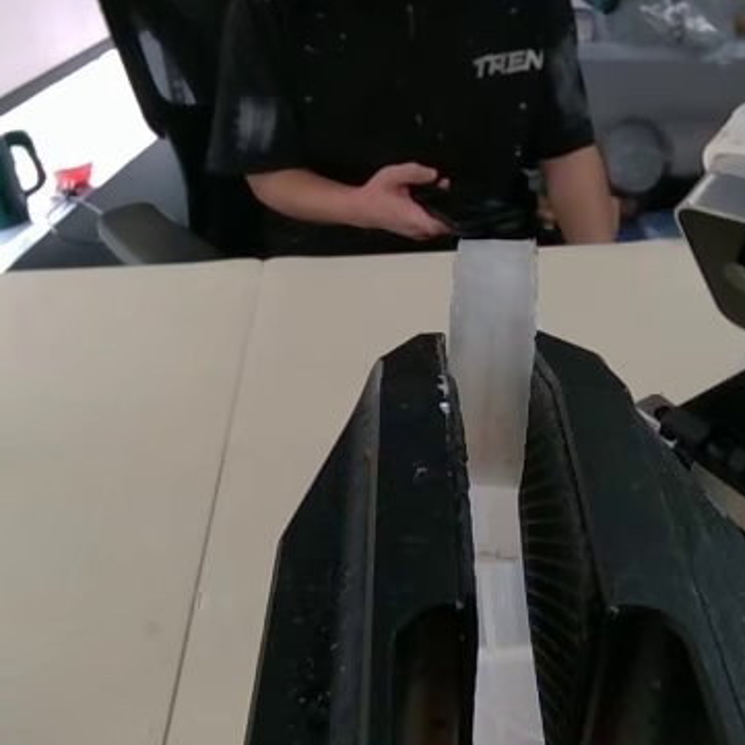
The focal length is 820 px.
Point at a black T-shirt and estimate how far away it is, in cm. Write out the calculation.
Location: (409, 67)
Opposite edges: (227, 32), (578, 69)
Size in pixels = √((578 - 227)² + (69 - 32)²) = 353 px
Actual size ≈ 43.3 cm
Distance from the camera = focal length × actual size / size in pixels = 820 × 43.3 / 353 = 100.6 cm
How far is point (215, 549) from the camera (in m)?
0.395
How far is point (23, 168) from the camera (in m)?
1.480
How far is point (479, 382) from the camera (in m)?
0.089
